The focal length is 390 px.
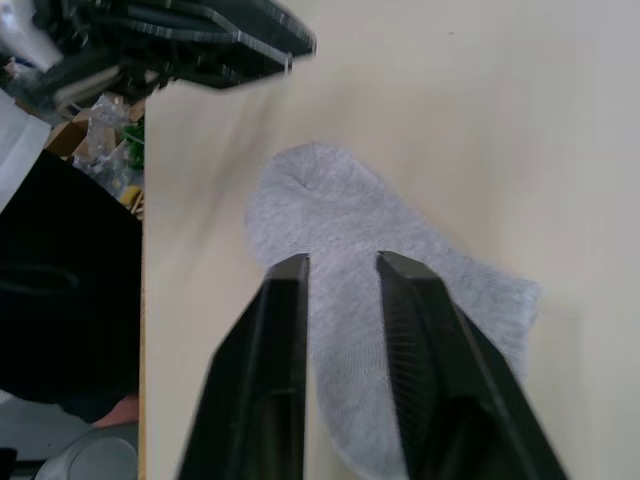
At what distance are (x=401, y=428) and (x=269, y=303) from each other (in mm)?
37

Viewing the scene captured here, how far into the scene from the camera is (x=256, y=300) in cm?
7.4

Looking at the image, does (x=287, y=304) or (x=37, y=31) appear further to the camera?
(x=37, y=31)

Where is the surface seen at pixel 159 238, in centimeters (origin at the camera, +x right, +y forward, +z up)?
(-12.7, 30.9, -0.1)

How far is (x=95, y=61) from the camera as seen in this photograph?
16.9cm

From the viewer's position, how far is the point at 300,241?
18.5 cm

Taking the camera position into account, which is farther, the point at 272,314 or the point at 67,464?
the point at 67,464

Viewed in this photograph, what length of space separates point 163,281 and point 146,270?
2.6 centimetres

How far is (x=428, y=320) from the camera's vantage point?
67mm

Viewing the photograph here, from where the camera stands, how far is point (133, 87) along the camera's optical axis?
0.191 metres

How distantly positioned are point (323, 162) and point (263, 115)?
0.479 ft

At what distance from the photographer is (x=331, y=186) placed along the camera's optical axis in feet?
0.658

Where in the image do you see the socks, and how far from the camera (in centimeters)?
[330,196], 19.7 centimeters

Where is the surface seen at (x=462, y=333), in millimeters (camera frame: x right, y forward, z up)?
(24, 65, -16)

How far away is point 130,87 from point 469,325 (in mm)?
193

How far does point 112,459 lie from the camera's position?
0.373 m

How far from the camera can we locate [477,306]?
0.473 ft
